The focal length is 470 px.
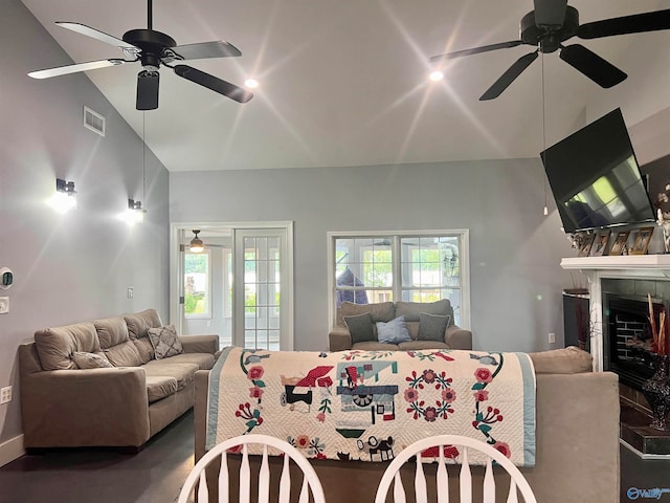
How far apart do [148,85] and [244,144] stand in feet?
9.39

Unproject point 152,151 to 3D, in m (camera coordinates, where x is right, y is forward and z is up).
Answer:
(-2.35, 6.00, 1.28)

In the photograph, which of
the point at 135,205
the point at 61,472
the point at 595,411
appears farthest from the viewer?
the point at 135,205

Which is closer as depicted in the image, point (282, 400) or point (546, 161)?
point (282, 400)

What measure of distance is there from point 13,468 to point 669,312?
5.11m

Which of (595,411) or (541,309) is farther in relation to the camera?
(541,309)

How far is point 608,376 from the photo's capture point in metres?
2.16

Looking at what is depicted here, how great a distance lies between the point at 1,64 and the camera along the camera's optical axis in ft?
11.4

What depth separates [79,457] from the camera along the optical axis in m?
3.53

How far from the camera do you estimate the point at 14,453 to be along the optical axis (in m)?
3.50

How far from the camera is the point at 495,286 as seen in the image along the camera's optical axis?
238 inches

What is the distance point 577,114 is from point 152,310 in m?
5.29

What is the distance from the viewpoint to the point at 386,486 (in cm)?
123

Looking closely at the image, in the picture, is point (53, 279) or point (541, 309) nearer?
point (53, 279)

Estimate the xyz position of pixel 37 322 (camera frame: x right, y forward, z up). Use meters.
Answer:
(-2.45, 3.84, -0.58)

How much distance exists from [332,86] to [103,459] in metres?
3.82

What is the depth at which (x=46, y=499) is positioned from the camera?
113 inches

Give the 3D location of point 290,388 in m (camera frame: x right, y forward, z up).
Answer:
(-0.21, 2.21, -0.65)

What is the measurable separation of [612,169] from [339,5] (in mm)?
2574

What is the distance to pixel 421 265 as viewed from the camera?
635 cm

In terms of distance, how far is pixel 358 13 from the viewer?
375 centimetres

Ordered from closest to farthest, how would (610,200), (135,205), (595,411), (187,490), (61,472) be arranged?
(187,490)
(595,411)
(61,472)
(610,200)
(135,205)

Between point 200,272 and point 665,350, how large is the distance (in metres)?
7.32
